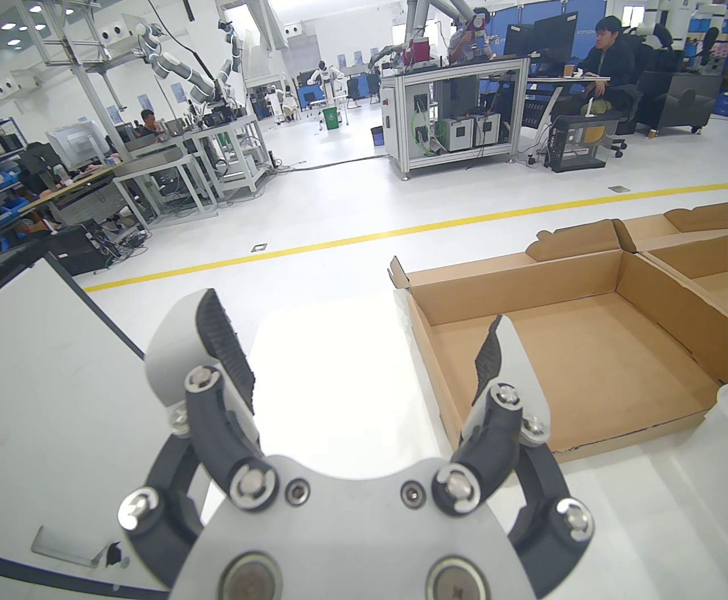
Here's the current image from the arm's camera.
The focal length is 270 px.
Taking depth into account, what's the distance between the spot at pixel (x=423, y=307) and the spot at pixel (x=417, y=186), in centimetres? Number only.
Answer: 267.0
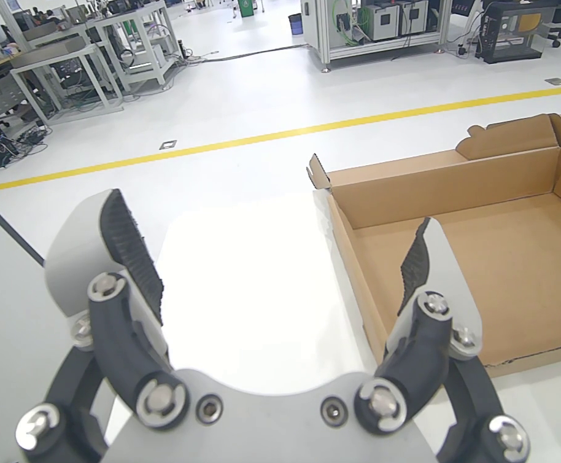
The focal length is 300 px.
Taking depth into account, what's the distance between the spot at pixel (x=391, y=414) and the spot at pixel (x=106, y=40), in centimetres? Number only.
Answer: 416.0
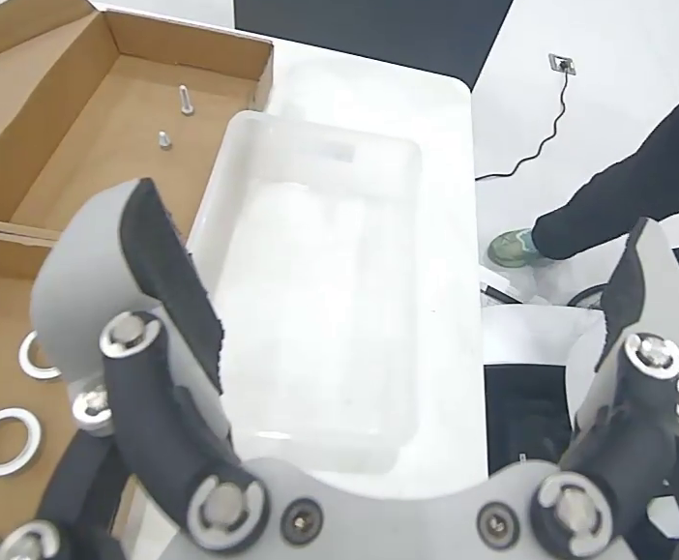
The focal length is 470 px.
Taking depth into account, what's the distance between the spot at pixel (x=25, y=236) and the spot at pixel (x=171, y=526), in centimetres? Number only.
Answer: 26.2
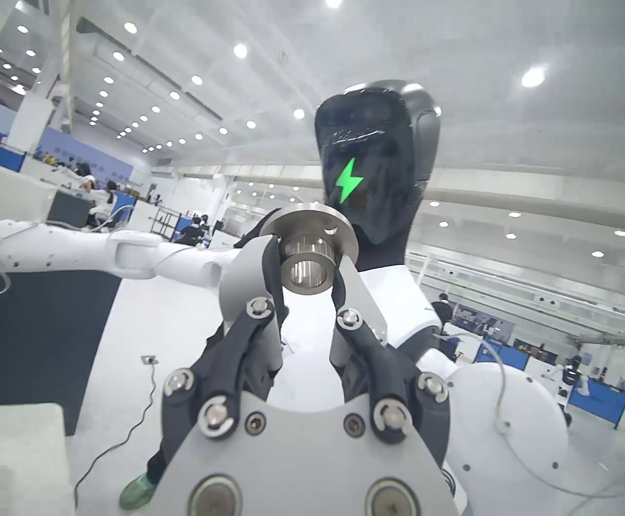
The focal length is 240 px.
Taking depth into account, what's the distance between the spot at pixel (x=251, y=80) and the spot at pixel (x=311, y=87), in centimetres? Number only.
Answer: 159.9
